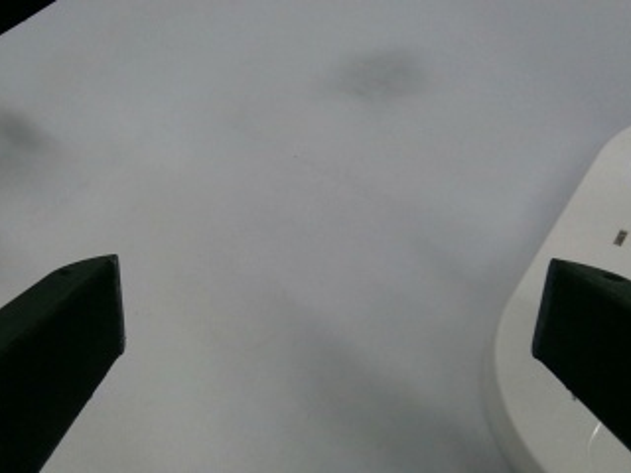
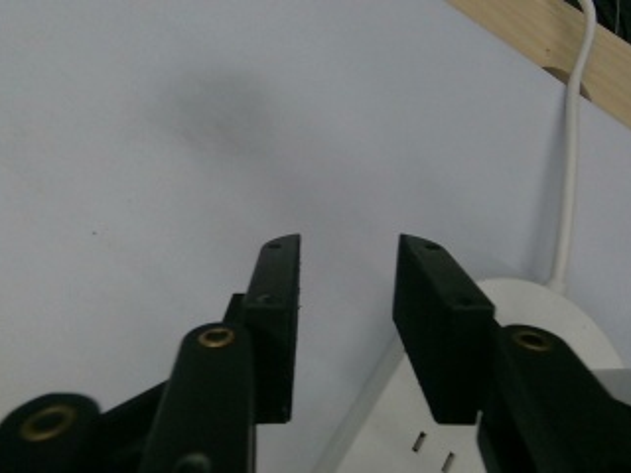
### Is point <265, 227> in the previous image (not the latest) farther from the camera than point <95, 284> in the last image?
Yes.

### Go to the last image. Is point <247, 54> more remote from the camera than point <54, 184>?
Yes.

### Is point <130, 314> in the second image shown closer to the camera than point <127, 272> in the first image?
Yes.

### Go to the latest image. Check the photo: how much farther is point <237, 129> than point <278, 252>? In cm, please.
13.0

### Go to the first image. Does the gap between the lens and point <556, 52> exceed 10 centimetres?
Yes.

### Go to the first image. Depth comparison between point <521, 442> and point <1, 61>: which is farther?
point <1, 61>

